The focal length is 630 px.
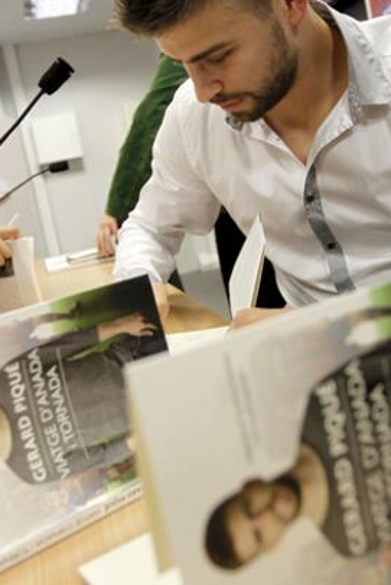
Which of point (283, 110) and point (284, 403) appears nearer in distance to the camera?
point (284, 403)

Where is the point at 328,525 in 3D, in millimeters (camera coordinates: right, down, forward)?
(74, 128, 345)

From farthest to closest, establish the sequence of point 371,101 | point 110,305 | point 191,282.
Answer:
point 191,282 > point 371,101 > point 110,305

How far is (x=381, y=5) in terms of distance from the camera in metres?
3.29

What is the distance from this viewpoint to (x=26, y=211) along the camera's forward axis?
2.43m

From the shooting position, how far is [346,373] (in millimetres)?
349

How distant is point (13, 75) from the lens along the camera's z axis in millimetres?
6129

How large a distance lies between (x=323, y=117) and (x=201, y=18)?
278 mm

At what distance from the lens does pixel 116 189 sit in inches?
76.6

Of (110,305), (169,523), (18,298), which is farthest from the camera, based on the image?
(18,298)

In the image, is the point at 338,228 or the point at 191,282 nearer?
the point at 338,228

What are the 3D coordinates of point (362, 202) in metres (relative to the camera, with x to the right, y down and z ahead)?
(0.28, -0.15, 1.03)

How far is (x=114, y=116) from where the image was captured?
6.61m

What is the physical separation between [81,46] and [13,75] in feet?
2.48

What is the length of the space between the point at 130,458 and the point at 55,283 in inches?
49.0

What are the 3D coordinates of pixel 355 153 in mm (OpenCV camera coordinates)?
(256, -221, 986)

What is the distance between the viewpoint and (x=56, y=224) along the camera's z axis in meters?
6.62

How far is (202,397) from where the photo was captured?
12.3 inches

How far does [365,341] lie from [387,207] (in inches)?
28.1

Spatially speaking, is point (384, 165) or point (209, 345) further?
point (384, 165)

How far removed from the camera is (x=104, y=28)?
612 centimetres

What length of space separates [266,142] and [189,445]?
0.84 m

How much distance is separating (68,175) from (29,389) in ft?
20.6
